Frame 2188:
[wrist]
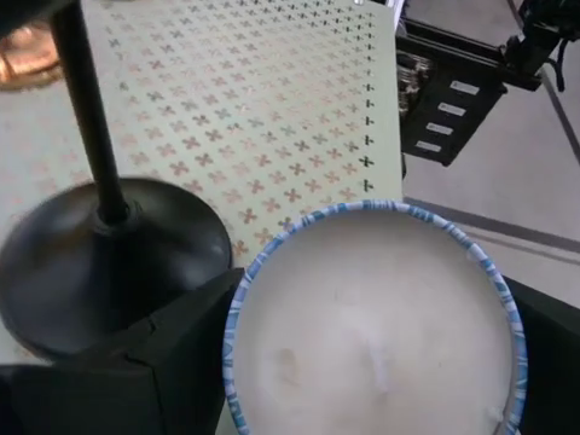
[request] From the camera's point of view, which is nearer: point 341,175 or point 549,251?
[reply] point 341,175
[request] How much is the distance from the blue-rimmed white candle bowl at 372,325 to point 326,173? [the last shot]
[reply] about 11.6 cm
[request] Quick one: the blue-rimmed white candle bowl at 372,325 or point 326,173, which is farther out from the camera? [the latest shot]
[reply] point 326,173
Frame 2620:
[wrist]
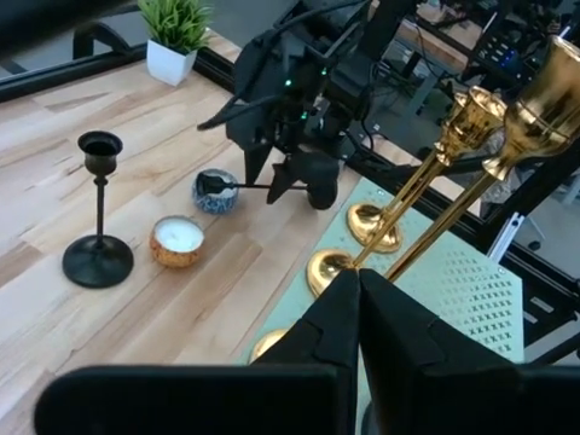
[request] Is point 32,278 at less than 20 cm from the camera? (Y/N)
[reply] N
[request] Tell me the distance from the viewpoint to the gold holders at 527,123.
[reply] about 12.4 cm
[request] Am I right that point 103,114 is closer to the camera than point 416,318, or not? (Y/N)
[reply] N
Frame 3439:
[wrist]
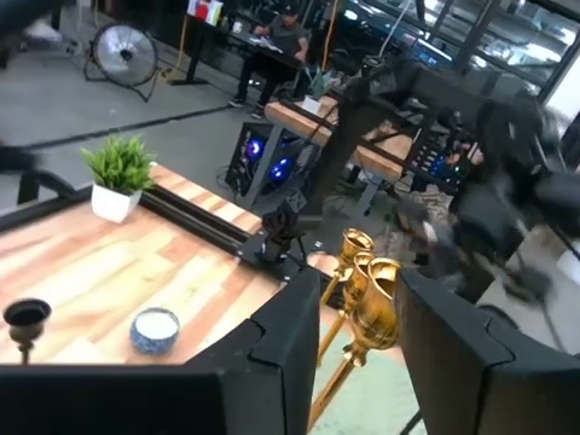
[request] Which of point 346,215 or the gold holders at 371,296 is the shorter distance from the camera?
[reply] the gold holders at 371,296
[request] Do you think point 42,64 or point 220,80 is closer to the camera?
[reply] point 42,64
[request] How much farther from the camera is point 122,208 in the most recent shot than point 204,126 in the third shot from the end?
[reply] 58.4 cm
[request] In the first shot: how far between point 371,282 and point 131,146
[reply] about 14.6 cm
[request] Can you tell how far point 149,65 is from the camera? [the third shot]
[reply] about 435.7 cm
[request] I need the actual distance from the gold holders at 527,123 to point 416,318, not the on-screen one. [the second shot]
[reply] about 9.1 cm
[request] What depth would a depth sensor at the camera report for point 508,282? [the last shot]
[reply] about 40.6 cm
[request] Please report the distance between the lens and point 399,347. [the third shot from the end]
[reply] about 8.8 cm
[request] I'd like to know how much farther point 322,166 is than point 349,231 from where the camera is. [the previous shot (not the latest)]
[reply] about 10.0 cm
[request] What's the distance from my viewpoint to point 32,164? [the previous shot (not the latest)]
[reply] about 52.7 cm
